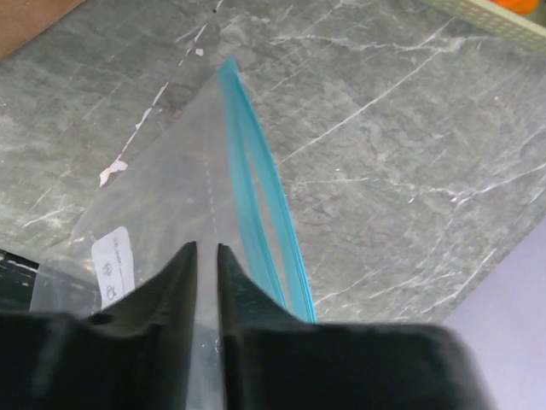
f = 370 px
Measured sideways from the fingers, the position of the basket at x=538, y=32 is 0.274 m to the right.
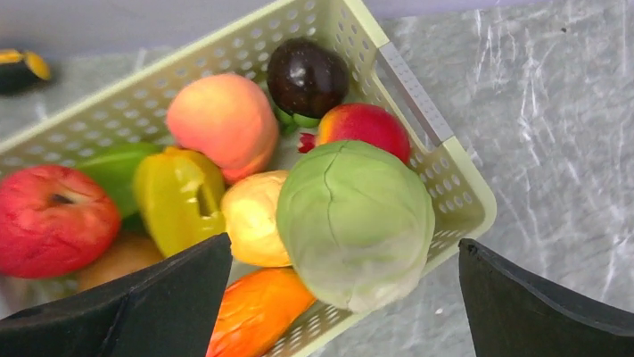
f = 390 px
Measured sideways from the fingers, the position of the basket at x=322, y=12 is 0.020 m to the left.
